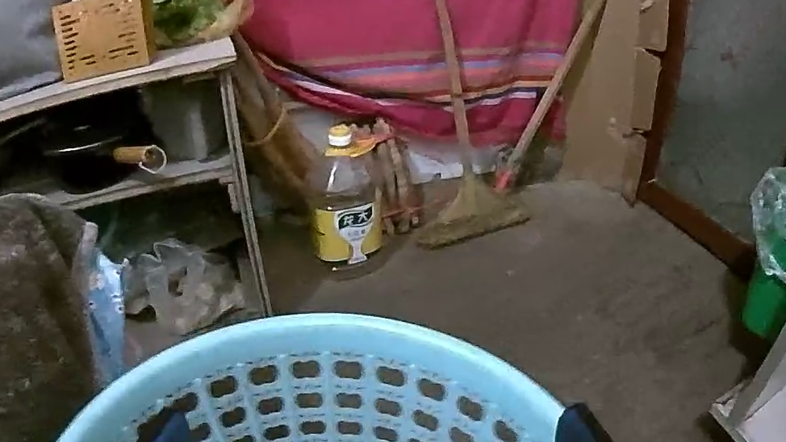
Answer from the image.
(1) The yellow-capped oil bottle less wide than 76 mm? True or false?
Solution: False
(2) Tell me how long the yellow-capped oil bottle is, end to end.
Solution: Approx. 327 mm
